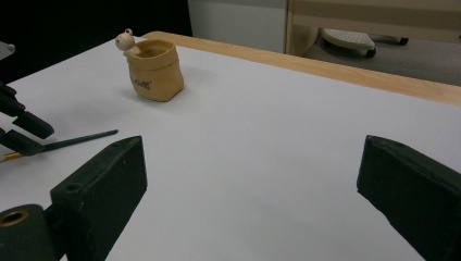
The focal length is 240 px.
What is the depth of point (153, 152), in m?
0.29
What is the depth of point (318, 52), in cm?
180.9
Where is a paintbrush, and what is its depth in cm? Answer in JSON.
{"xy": [82, 140], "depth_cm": 32.1}
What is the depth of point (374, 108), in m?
0.32
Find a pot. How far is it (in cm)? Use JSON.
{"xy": [152, 71], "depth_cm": 34.2}
